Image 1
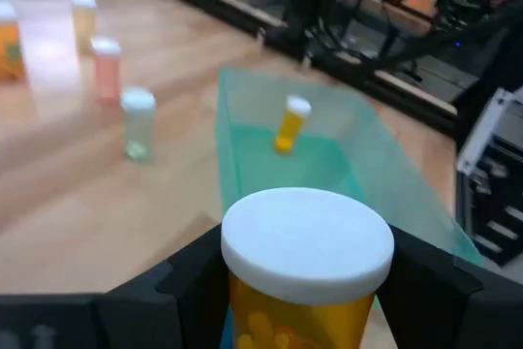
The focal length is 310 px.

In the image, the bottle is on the left.
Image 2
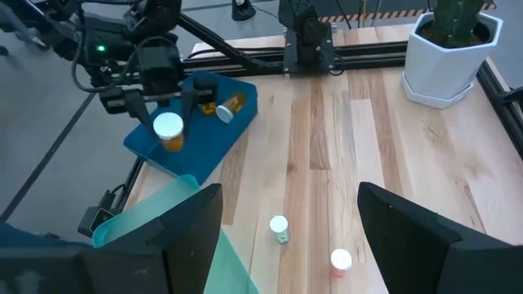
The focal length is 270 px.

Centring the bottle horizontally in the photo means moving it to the right.
